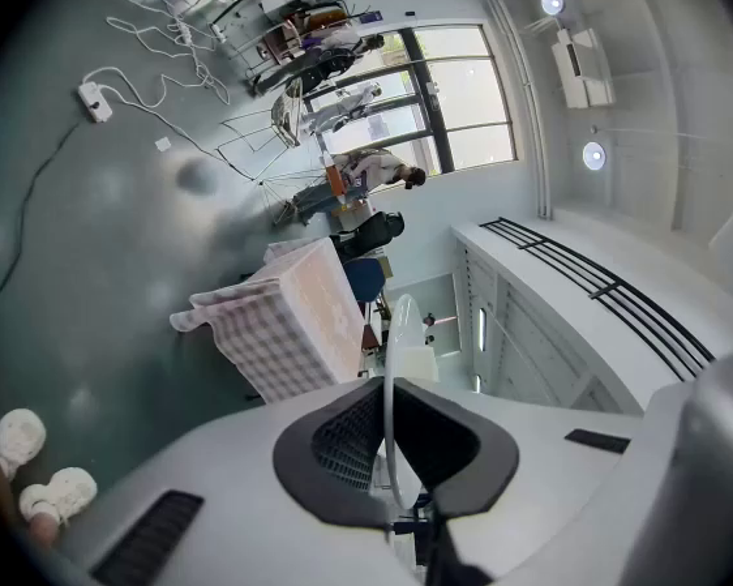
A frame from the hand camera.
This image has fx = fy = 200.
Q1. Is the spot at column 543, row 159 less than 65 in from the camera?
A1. No.

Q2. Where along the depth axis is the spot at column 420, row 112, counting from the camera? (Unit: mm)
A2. 3018 mm.

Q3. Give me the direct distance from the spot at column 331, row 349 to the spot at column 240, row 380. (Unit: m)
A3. 0.644 m.

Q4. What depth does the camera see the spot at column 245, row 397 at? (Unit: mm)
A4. 945 mm.

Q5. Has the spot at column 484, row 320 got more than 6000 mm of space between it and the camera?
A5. No.

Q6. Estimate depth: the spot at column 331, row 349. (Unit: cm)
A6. 75.8 cm.

